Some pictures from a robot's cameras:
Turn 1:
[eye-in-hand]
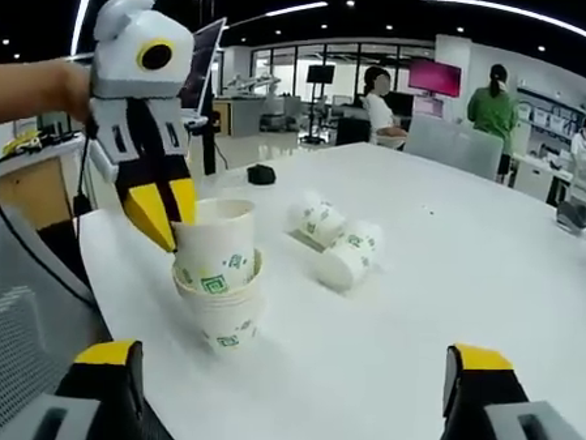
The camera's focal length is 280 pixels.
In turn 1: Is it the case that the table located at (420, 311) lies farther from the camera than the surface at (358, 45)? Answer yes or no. no
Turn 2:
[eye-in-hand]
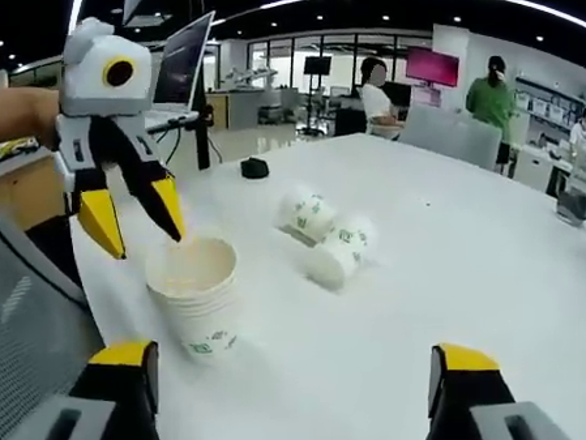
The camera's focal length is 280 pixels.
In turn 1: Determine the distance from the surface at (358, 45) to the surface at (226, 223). 241in
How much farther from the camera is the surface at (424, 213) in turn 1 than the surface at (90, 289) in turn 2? 11in
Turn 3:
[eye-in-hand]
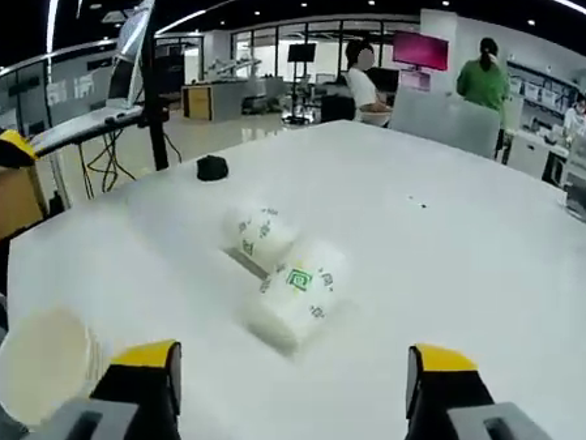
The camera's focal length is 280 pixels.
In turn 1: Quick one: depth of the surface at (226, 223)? 7in
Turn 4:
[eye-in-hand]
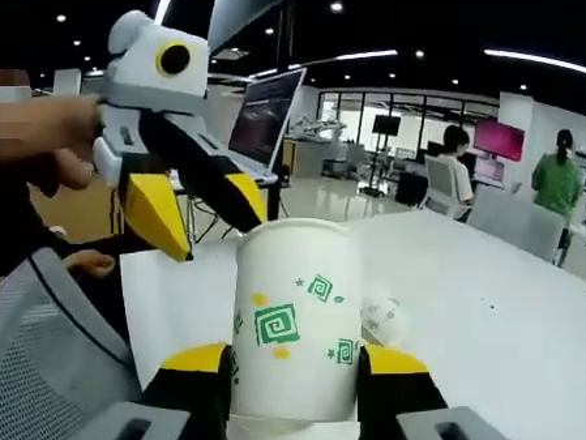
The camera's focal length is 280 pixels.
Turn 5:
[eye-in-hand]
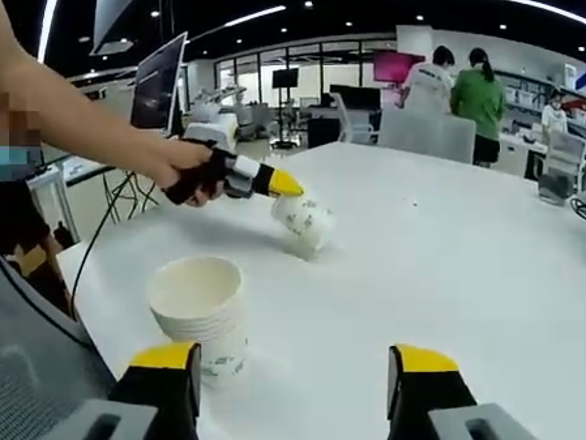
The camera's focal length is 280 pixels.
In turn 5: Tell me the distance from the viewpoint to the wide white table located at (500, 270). 13in
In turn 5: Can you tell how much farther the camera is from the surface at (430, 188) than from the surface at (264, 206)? 4in
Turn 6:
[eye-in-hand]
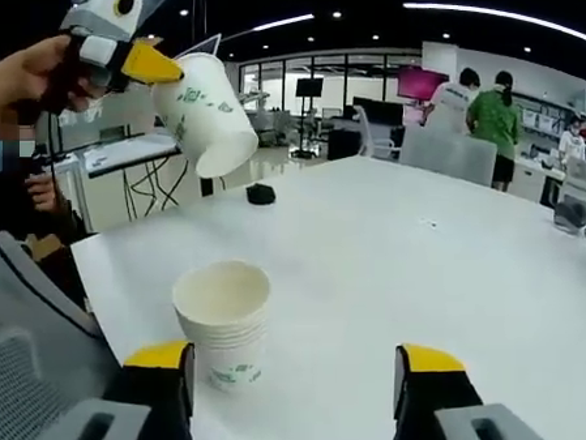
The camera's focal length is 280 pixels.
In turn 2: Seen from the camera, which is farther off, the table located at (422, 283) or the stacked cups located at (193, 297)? the table
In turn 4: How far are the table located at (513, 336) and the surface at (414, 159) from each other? 187in
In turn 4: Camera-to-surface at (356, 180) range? 207in
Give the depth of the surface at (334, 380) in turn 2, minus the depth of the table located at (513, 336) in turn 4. -6in
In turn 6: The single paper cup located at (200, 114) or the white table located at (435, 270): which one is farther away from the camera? the white table
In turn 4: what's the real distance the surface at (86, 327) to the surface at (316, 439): 10in
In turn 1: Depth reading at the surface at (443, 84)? 93in
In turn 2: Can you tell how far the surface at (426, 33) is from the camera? 159in
